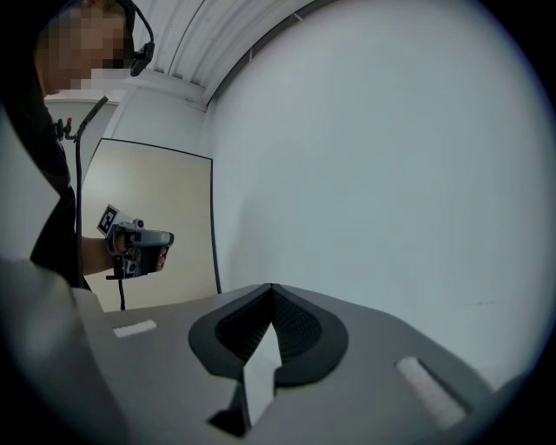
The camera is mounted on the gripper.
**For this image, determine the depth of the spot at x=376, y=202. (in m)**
0.259

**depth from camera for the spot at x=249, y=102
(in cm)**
67.5

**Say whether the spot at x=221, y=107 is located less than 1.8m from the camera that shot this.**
yes

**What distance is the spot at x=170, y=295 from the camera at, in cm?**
58.1

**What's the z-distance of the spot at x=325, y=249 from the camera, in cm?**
34.5

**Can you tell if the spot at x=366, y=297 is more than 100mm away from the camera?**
yes

